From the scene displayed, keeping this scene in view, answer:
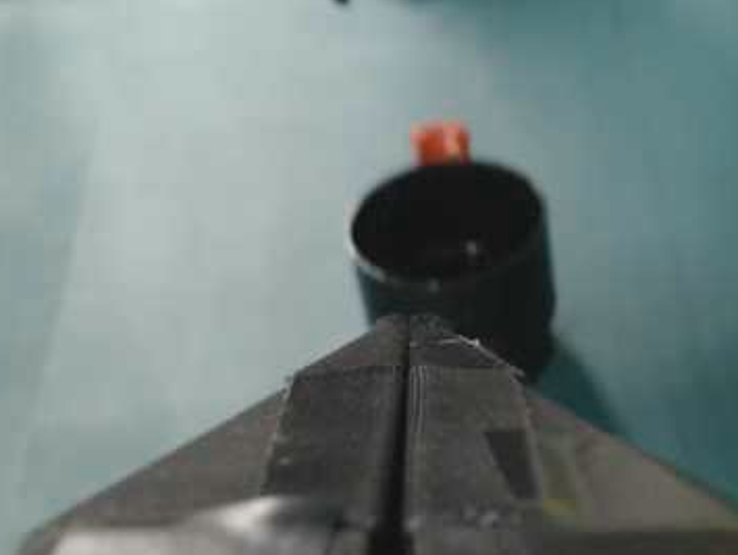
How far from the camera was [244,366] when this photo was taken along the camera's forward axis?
1.705ft

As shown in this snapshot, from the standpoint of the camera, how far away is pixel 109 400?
0.518m

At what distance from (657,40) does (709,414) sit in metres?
0.258

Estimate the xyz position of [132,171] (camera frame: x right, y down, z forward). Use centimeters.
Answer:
(-11.4, -5.1, 64.2)

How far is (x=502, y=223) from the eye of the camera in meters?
0.480

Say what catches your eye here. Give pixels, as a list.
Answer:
- holder (454, 262)

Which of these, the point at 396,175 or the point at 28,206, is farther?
the point at 28,206

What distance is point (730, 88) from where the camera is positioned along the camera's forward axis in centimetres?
60.7

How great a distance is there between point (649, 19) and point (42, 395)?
35.6 cm

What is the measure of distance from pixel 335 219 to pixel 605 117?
13.6 cm

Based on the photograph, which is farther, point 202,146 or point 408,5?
point 408,5

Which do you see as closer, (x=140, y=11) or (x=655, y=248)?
(x=655, y=248)

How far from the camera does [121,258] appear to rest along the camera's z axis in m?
0.589

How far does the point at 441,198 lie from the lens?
48.6 centimetres

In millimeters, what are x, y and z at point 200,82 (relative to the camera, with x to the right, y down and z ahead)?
(-88, -102, 696)

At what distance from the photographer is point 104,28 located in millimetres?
765

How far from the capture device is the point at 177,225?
602 millimetres

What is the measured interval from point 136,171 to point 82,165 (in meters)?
0.032
